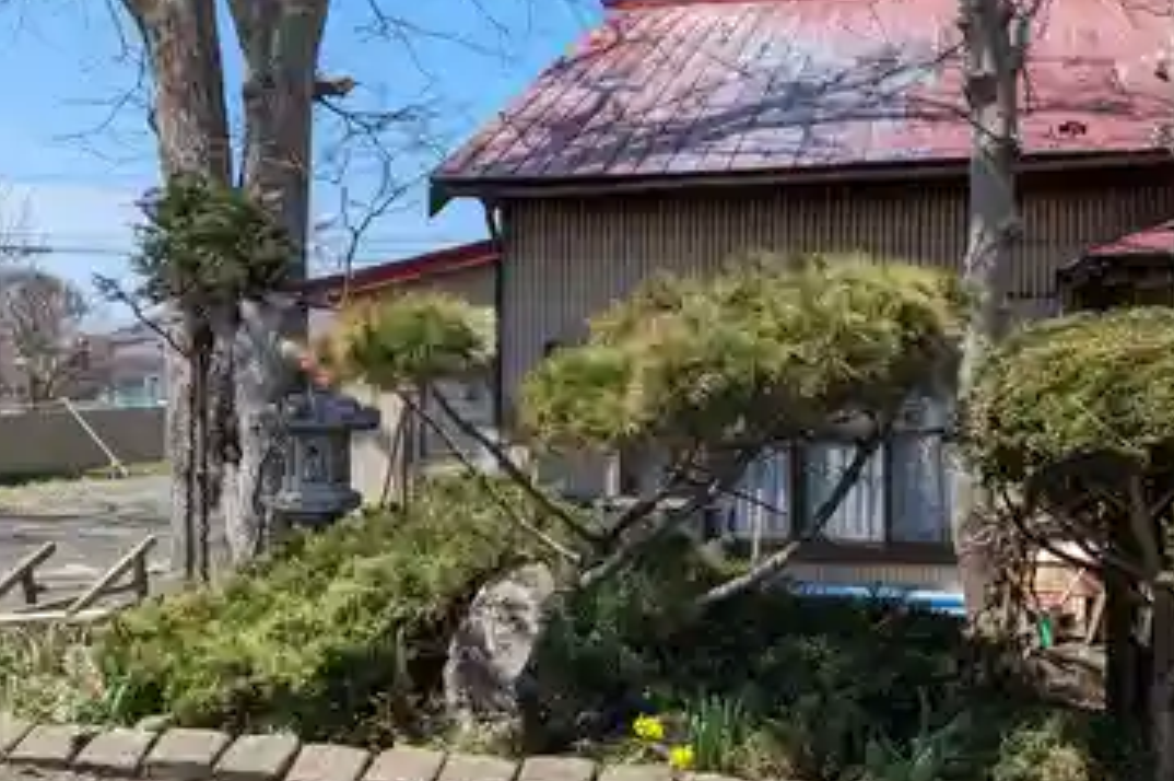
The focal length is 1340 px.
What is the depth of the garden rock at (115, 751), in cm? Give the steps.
Opposite edges: (74, 764), (157, 735)
Physical span ~ 35.5 cm
Span in pixels = sqrt((157 - 74)**2 + (764 - 735)**2) = 88 px
Depth = focal length * physical span / span in pixels = 1340 * 35.5 / 88 = 540.6 cm
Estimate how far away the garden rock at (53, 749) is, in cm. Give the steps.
Opposite edges: (8, 760), (88, 732)
Physical span ~ 34.7 cm
Span in pixels = sqrt((88 - 8)**2 + (760 - 732)**2) = 85 px
Depth = focal length * physical span / span in pixels = 1340 * 34.7 / 85 = 547.0 cm
